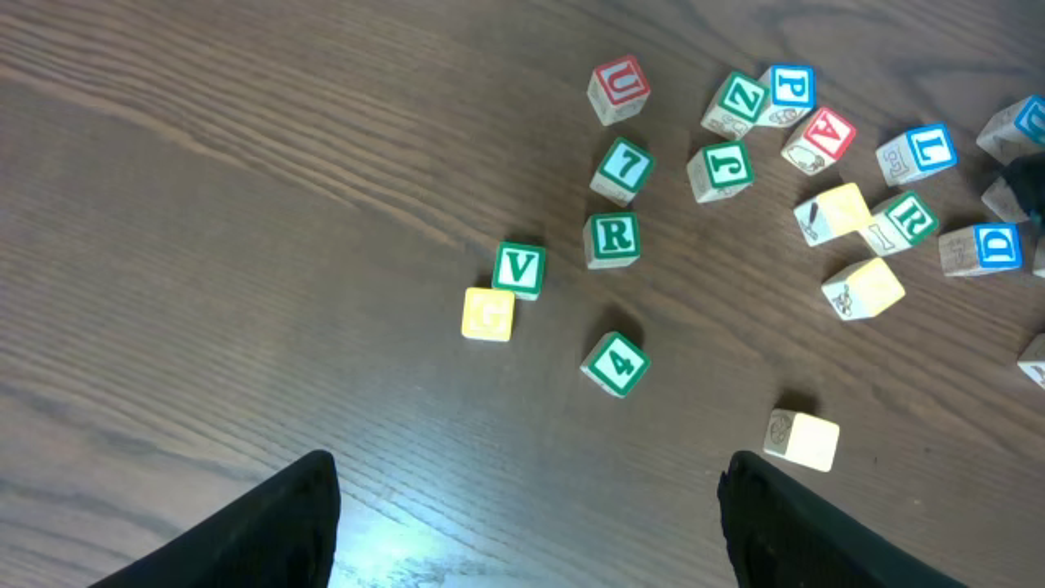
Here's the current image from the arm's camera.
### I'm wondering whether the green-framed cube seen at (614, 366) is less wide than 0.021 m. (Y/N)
N

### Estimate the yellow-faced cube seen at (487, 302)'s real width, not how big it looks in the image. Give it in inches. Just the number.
1.2

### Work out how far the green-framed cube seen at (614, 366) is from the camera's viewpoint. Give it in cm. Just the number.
32.9

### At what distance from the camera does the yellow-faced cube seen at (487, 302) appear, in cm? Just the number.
33.0

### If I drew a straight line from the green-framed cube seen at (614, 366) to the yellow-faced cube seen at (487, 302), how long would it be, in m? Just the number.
0.088

